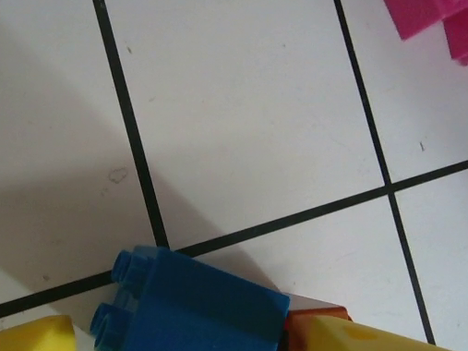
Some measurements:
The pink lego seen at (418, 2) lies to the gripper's right.
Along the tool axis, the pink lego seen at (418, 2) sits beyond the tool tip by 10.3 centimetres.
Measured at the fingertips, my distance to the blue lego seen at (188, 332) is 0.8 centimetres.
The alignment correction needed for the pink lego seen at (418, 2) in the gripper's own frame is 9.6 centimetres to the right and 7.9 centimetres up.
